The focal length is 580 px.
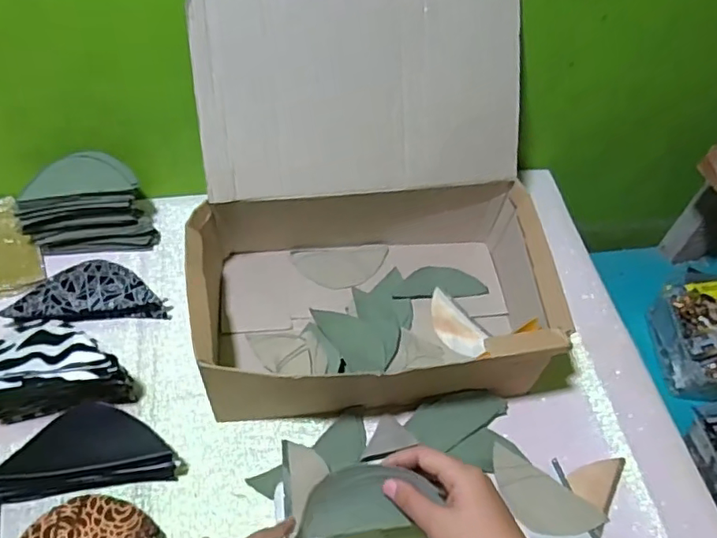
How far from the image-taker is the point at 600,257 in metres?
0.892

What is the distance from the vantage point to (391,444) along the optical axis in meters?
0.525

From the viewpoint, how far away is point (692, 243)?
842 millimetres

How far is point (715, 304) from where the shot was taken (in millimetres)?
745

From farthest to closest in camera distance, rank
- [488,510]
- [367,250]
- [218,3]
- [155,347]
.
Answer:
[367,250], [155,347], [218,3], [488,510]

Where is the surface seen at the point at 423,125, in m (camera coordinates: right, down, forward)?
(0.065, -0.144, 0.590)

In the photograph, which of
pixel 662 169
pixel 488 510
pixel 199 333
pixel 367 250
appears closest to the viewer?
pixel 488 510

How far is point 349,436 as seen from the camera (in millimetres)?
536

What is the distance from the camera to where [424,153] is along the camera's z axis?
599mm

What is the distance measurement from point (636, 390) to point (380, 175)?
0.333 meters

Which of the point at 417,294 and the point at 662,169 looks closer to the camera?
the point at 417,294

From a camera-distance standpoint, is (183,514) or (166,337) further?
(166,337)

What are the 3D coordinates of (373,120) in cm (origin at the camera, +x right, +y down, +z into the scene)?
(1.4, -14.6, 57.7)

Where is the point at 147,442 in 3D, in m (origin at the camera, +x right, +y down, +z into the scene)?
(-0.182, 0.150, 0.485)

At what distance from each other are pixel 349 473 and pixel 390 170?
30.4cm

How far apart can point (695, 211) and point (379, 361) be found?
1.762 feet

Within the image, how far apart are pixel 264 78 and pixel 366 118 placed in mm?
104

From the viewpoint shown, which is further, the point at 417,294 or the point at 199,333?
the point at 417,294

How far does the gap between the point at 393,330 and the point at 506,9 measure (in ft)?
1.068

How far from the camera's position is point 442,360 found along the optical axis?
23.01 inches

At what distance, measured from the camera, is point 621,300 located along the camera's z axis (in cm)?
83.6

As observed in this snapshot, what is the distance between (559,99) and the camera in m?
0.734

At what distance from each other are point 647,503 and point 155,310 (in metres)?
0.504
